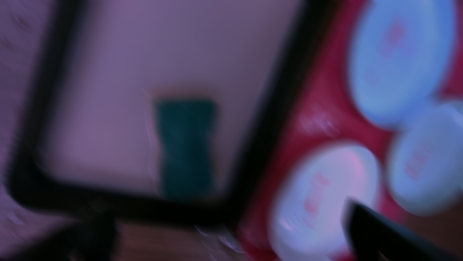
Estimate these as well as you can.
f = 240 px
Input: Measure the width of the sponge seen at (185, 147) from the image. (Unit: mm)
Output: 54
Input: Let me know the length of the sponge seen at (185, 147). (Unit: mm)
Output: 102
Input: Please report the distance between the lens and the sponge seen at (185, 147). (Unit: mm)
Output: 221
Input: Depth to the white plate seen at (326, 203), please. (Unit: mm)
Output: 332
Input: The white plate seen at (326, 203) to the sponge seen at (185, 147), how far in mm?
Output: 227
